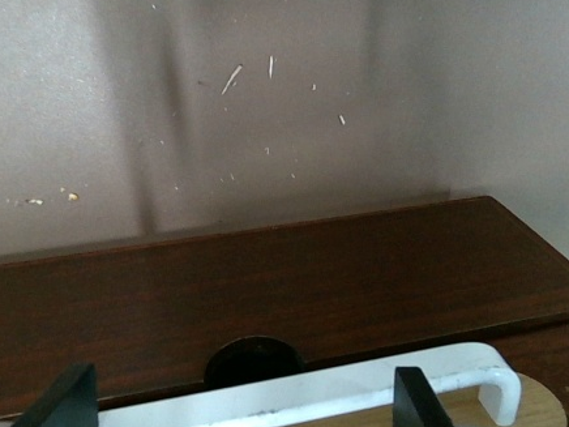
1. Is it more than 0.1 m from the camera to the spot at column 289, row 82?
yes
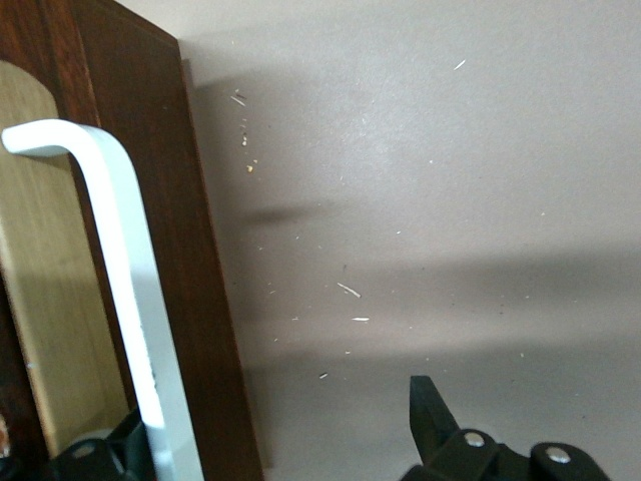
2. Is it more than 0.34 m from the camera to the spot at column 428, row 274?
no
